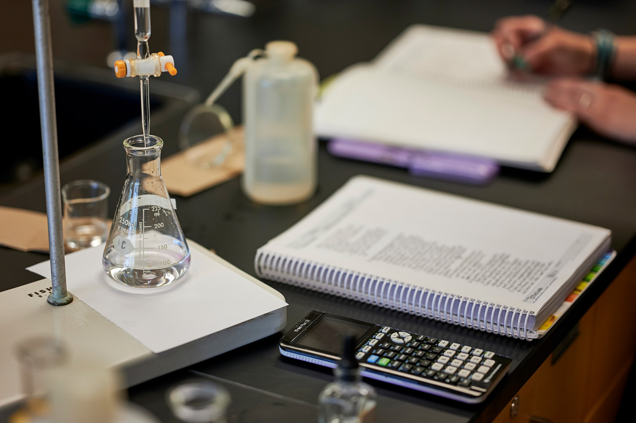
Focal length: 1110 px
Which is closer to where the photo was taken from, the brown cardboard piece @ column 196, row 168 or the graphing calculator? The graphing calculator.
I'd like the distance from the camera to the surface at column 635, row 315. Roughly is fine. Approx. 1258 mm.
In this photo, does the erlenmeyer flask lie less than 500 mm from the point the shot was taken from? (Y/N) N.
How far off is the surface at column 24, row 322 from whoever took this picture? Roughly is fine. Approx. 894 mm.
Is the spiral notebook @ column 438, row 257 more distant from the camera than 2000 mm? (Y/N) N.
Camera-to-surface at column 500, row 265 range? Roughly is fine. Approx. 1036 mm.
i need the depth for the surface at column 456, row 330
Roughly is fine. Approx. 968 mm.
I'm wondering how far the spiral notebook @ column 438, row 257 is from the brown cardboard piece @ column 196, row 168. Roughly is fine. Approx. 347 mm.
